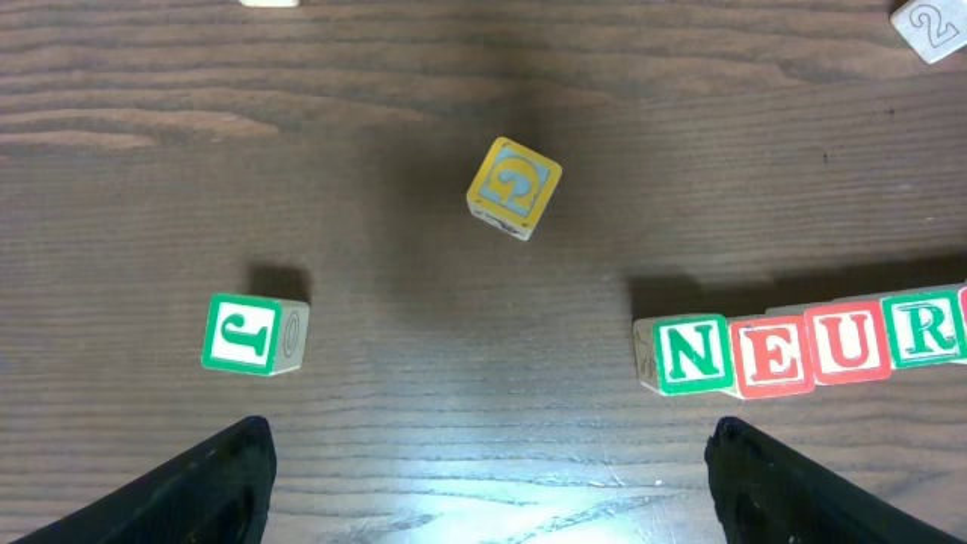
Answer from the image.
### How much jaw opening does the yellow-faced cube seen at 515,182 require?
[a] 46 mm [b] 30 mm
[b]

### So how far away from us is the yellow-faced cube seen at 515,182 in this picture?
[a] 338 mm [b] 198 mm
[b]

